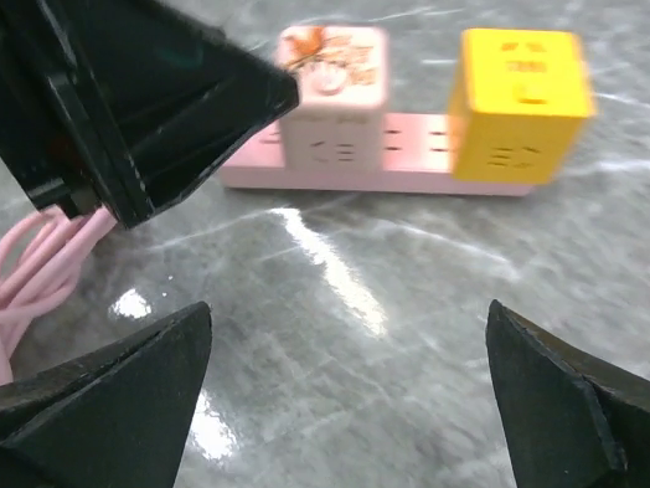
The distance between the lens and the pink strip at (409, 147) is 0.294 metres.
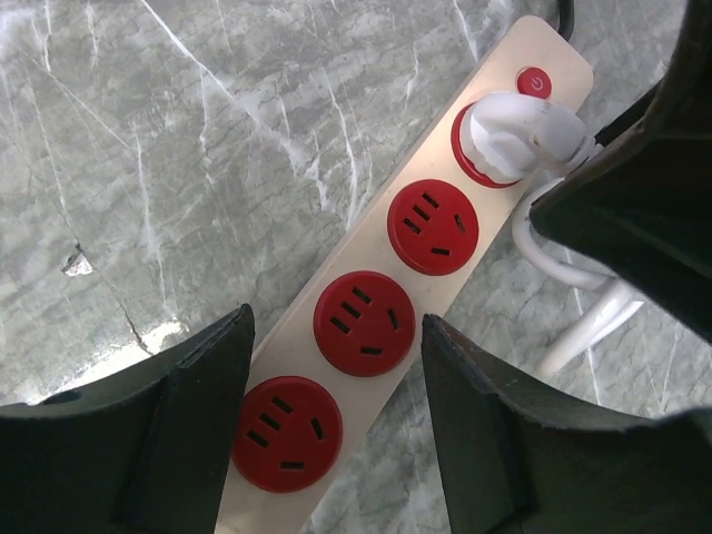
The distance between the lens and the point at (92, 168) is 0.164 metres.
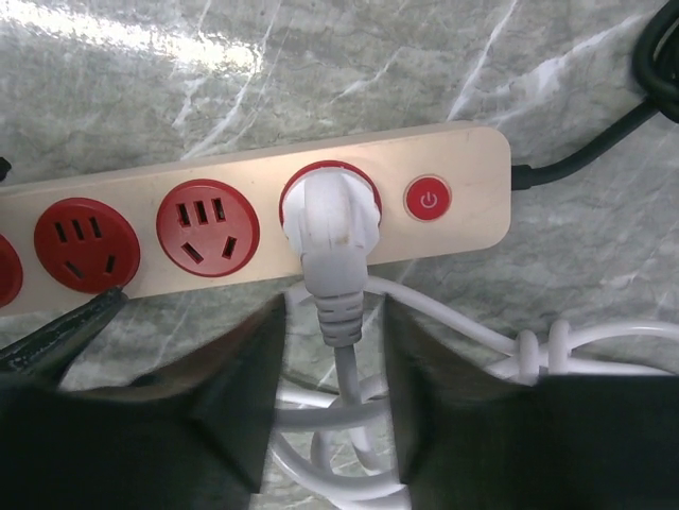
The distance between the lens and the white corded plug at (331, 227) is 0.126 metres.
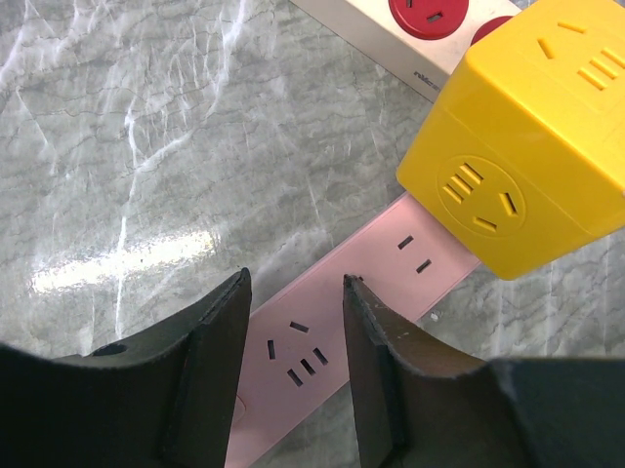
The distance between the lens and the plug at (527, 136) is 0.094 metres.
